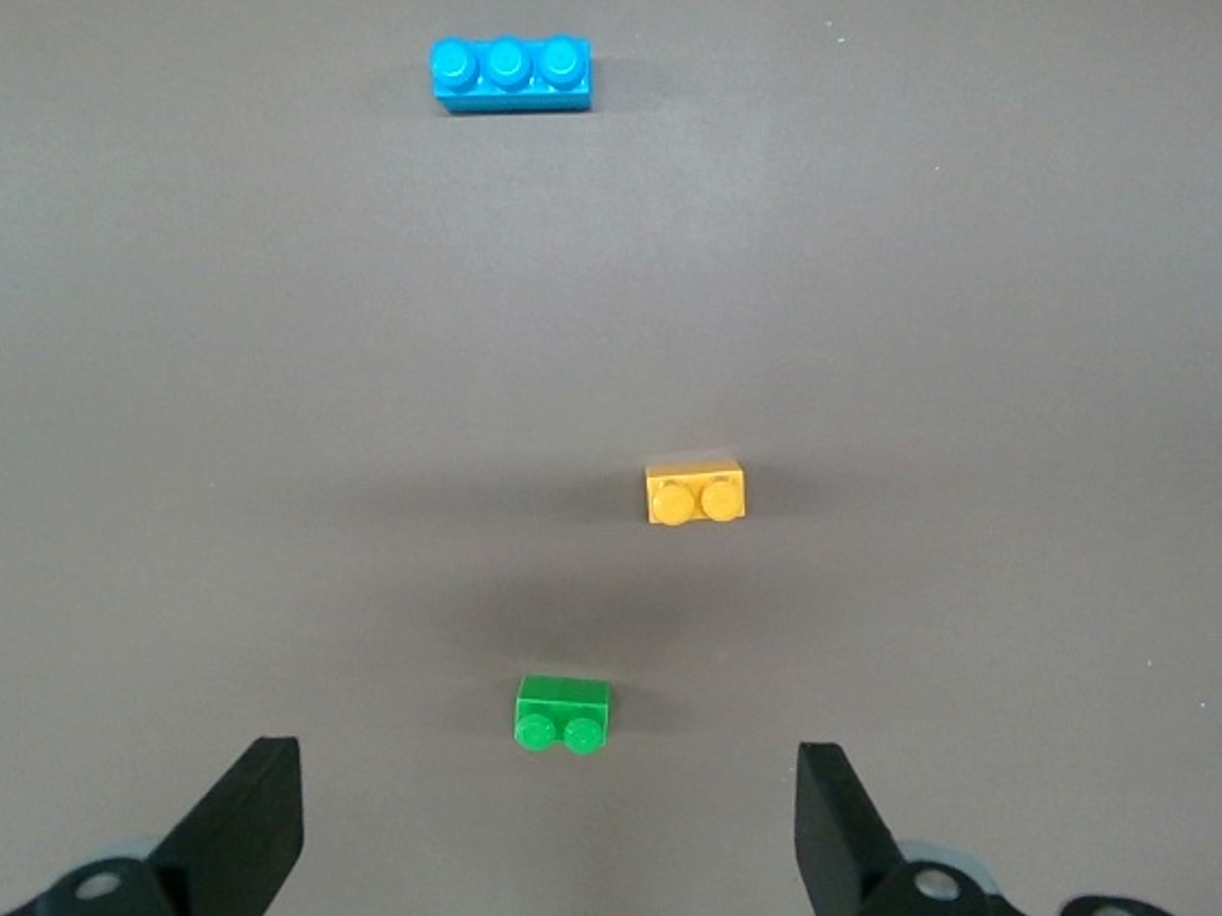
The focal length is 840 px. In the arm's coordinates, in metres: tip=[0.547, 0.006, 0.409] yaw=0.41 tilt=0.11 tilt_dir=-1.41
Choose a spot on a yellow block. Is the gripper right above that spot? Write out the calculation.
Yellow block: at (695, 493)
Spot straight below the gripper: (606, 415)
Offset right in the image: about 0.057 m
Offset up in the image: about -0.045 m
Image right, in the arm's axes = (cos(yaw), sin(yaw)) = (cos(0.41), sin(0.41)) = (0.917, 0.399)
Image up, in the arm's axes = (-sin(yaw), cos(yaw)) = (-0.399, 0.917)
Move = offset right * image right + offset up * image up = 0.057 * (0.917, 0.399) + (-0.045) * (-0.399, 0.917) = (0.070, -0.019) m
Target = tip + move = (0.547, 0.006) + (0.070, -0.019) = (0.617, -0.013) m
Distance to move = sqrt(0.070^2 + (-0.019)^2) = 0.073 m
Lined up (within 0.02 m)? 0.073 >= 0.02, so no
